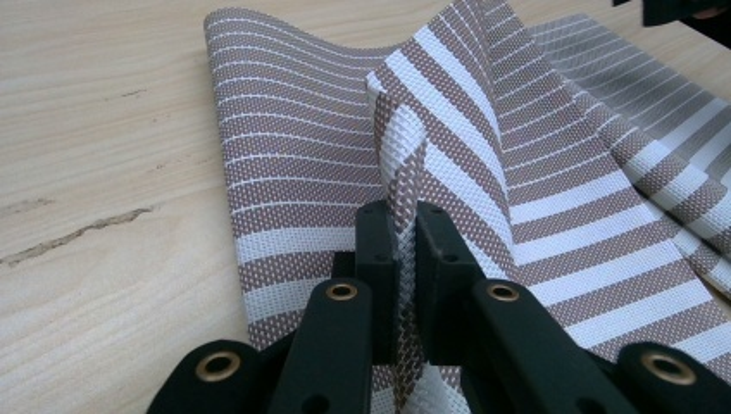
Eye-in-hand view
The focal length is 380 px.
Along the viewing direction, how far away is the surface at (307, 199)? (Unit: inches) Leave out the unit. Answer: 7.1
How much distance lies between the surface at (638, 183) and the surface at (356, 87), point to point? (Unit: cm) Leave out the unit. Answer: 18.1
